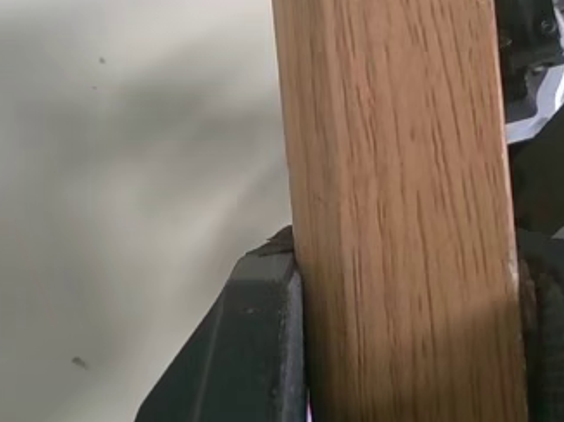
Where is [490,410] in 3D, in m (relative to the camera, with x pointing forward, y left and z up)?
(0.076, -0.024, -0.023)

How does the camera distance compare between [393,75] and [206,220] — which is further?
[206,220]

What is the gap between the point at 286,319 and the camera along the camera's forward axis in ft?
0.241

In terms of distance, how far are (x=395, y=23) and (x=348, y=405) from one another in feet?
0.150

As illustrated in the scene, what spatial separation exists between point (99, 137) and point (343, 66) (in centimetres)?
21.2

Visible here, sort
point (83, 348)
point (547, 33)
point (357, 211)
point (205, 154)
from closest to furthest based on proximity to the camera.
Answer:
1. point (357, 211)
2. point (547, 33)
3. point (83, 348)
4. point (205, 154)

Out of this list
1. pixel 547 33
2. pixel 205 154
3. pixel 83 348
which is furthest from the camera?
pixel 205 154

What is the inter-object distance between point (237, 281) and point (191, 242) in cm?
20.9

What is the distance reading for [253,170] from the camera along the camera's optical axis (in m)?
0.331

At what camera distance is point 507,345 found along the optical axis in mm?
77

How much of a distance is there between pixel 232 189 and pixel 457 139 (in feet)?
0.791

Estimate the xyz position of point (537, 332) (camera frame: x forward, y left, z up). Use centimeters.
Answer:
(7.9, -3.0, -1.4)

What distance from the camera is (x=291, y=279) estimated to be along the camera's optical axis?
0.083m

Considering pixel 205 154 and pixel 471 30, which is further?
pixel 205 154

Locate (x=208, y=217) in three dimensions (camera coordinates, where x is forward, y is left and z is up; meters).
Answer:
(0.300, 0.031, -0.002)

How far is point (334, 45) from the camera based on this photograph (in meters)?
0.081

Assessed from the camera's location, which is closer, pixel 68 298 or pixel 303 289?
pixel 303 289

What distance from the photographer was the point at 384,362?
7.7 centimetres

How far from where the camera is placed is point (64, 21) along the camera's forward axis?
11.29 inches

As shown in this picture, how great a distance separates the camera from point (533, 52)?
18.7 centimetres

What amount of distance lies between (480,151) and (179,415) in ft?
0.146

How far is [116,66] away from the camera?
0.972 feet

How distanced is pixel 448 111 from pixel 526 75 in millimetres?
126
